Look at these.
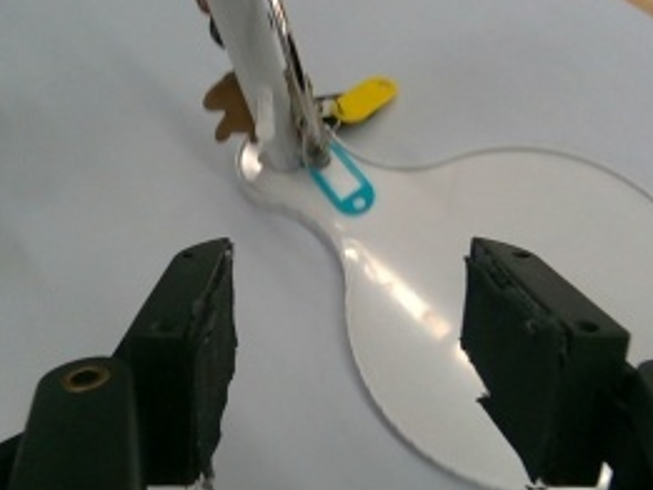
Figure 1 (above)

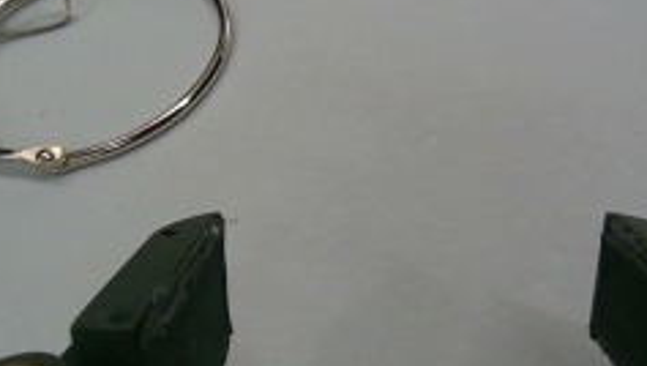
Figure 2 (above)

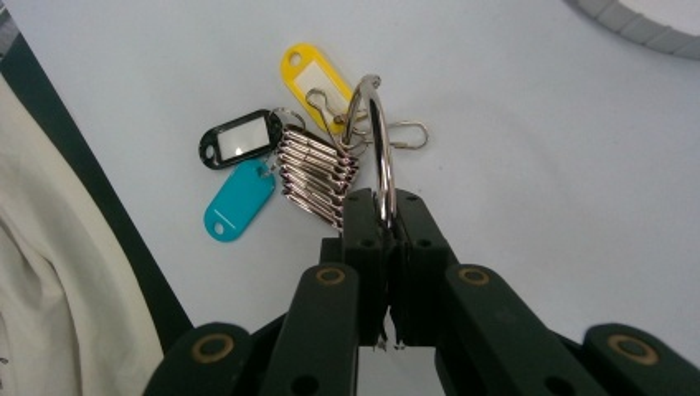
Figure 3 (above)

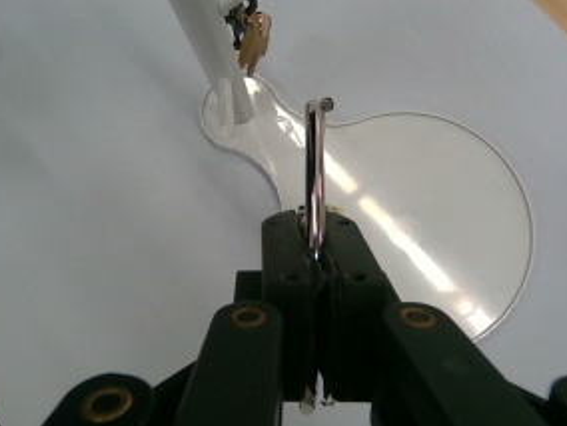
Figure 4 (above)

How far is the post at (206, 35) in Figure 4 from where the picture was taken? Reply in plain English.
Along the camera's viewing axis, the post at (206, 35) in Figure 4 is 202 mm out.

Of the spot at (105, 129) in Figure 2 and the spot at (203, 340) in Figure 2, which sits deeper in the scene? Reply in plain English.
Looking at the spot at (105, 129) in Figure 2 and the spot at (203, 340) in Figure 2, the one further back is the spot at (105, 129) in Figure 2.

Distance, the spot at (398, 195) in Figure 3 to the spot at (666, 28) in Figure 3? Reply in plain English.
The actual distance between the spot at (398, 195) in Figure 3 and the spot at (666, 28) in Figure 3 is close to 114 mm.

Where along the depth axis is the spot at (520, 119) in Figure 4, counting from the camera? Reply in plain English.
The camera sees the spot at (520, 119) in Figure 4 at a depth of 315 mm.

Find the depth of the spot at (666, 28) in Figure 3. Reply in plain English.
Along the camera's viewing axis, the spot at (666, 28) in Figure 3 is 127 mm out.

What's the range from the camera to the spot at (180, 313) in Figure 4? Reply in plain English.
The camera sees the spot at (180, 313) in Figure 4 at a depth of 313 mm.

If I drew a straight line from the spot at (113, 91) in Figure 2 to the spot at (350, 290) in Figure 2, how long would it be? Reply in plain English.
The estimated distance from the spot at (350, 290) in Figure 2 to the spot at (113, 91) in Figure 2 is 95 mm.

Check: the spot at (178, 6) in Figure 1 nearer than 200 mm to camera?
No.

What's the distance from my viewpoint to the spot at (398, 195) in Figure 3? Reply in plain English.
The camera is separated from the spot at (398, 195) in Figure 3 by 115 mm.

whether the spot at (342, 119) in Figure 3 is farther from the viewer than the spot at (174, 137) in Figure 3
No.

